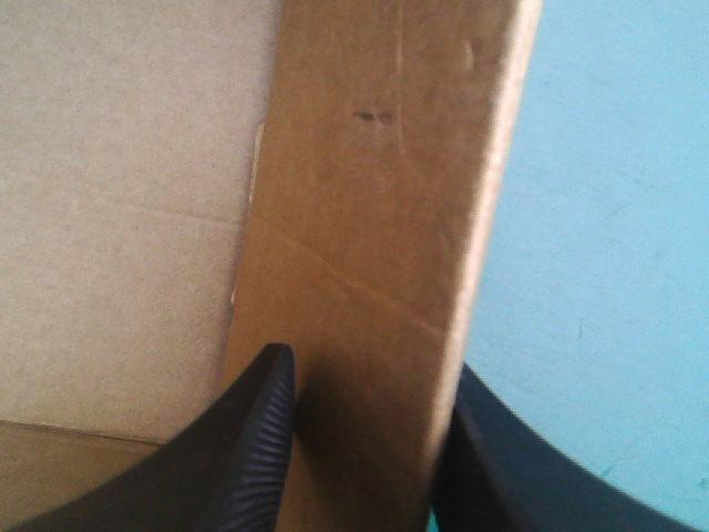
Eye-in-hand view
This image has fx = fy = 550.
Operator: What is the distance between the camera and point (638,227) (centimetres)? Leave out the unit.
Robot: 19.3
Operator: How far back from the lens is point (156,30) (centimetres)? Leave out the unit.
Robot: 16.5
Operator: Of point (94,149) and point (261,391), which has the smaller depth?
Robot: point (261,391)
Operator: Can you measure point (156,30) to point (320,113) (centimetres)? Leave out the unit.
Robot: 7.1
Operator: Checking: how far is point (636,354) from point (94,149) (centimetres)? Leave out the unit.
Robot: 19.6
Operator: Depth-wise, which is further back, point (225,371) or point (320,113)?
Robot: point (225,371)
